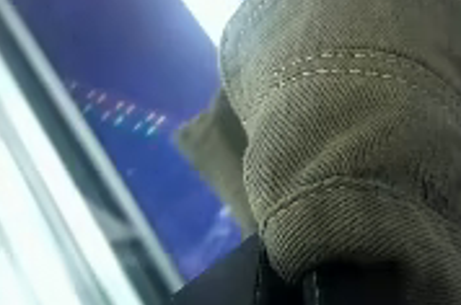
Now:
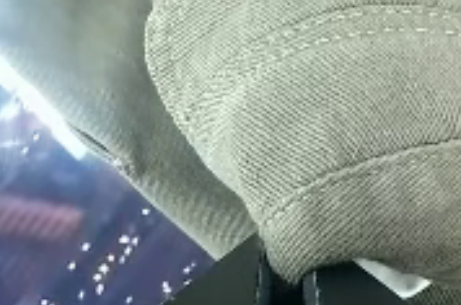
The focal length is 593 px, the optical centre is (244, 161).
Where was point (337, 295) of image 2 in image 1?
on the gripper
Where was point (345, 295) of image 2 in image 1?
on the gripper
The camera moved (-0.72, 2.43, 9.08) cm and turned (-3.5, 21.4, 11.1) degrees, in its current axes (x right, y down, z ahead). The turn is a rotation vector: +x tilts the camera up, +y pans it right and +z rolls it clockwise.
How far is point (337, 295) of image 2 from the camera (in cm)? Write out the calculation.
Same point in image 1: it moves with the camera, so can't triangulate
Depth by eye ≈ 12.3 cm
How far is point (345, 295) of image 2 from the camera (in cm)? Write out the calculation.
Same point in image 1: it moves with the camera, so can't triangulate
Depth by eye ≈ 12.2 cm
